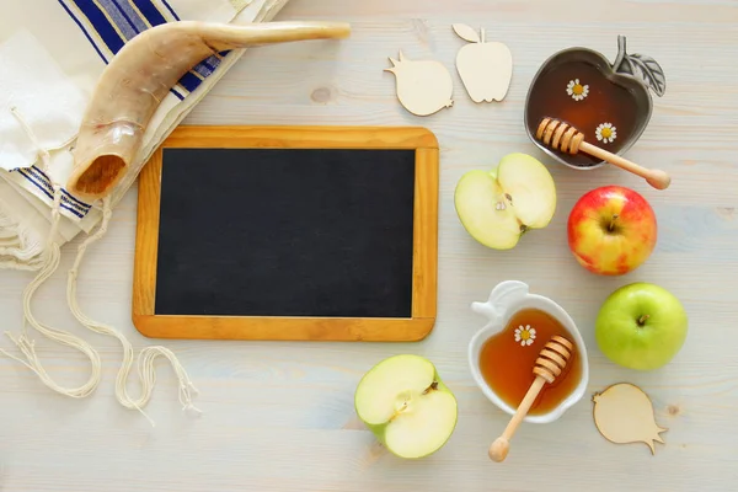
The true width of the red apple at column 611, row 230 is 7.3 centimeters.
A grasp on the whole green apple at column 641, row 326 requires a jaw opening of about 7.5 centimeters.
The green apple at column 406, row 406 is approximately 8.3 centimeters in width.
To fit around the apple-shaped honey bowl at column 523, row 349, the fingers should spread 9.4 centimeters.
